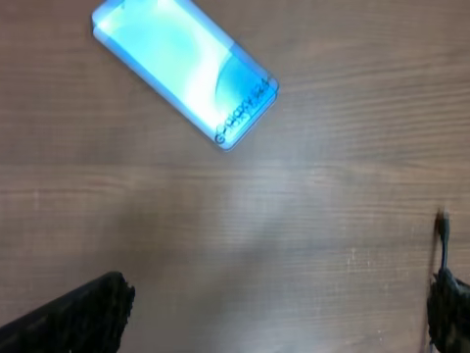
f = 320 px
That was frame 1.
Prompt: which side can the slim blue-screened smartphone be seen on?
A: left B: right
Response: A

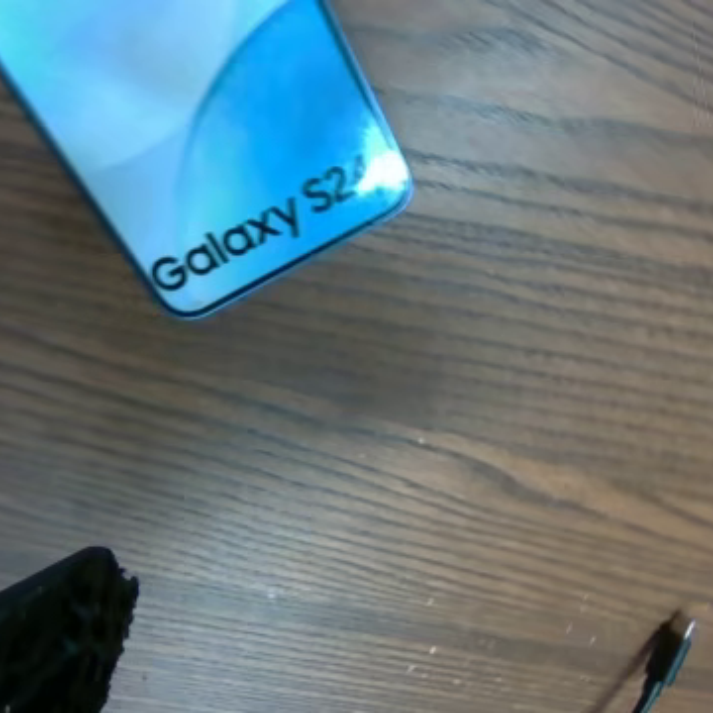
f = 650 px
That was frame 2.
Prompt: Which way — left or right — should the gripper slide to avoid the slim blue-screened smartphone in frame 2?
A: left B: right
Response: B

